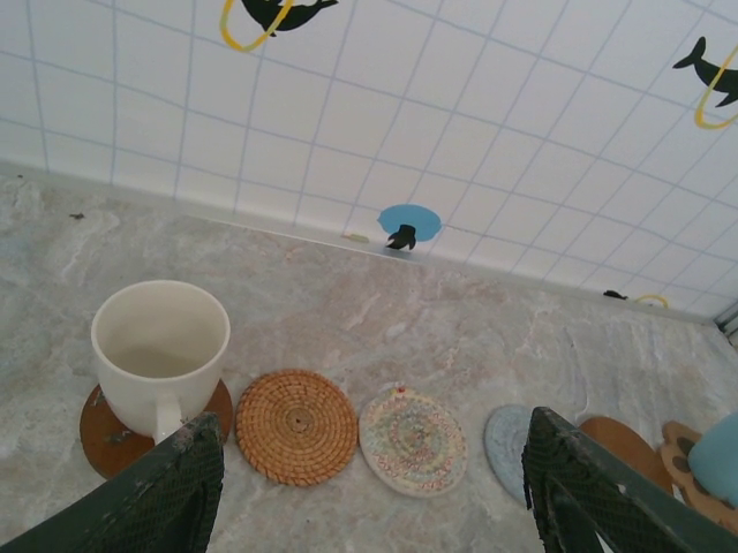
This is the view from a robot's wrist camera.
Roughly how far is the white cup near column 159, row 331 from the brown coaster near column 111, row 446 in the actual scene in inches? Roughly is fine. around 4 in
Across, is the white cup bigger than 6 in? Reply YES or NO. NO
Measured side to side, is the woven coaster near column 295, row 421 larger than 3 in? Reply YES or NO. YES
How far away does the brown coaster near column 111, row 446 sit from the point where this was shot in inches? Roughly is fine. around 13 in
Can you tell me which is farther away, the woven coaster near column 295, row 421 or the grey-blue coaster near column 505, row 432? the grey-blue coaster
